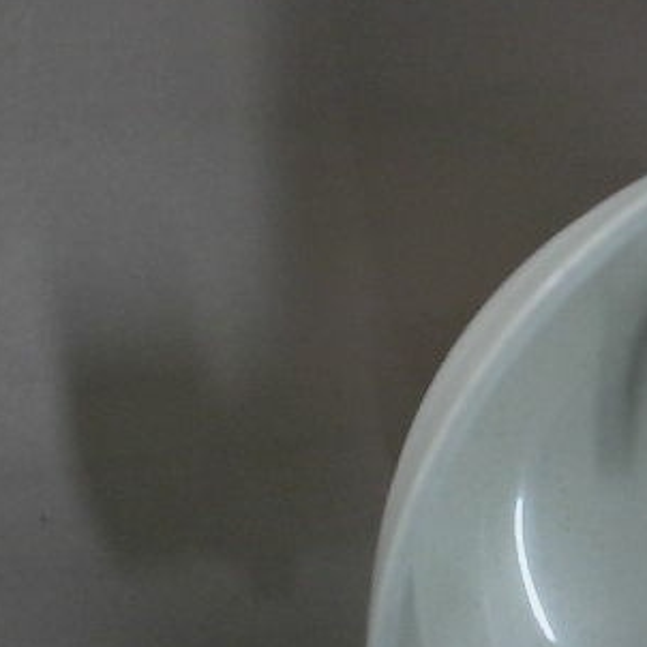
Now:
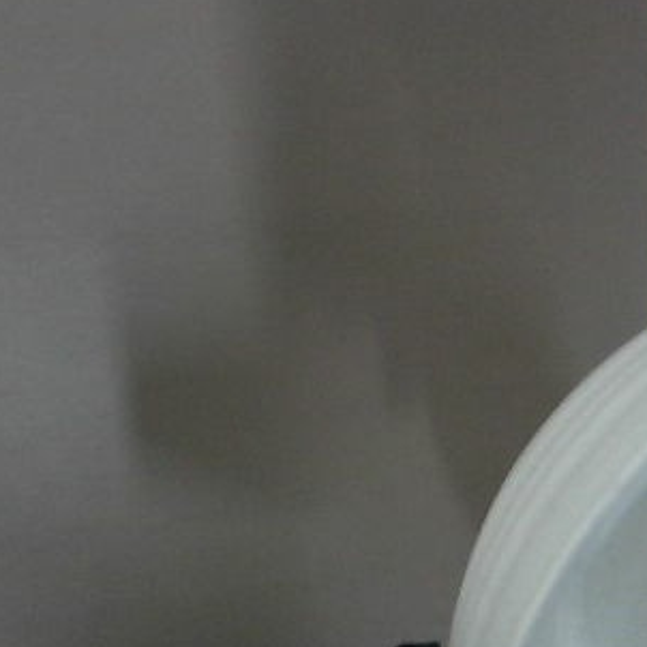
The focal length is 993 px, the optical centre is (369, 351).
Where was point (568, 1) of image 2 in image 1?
out of view
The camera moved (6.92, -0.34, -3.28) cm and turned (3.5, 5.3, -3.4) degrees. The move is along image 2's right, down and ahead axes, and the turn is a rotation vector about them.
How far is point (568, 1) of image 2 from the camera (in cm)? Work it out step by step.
In image 1: out of view, so can't triangulate
Estimated depth ≈ 23.7 cm
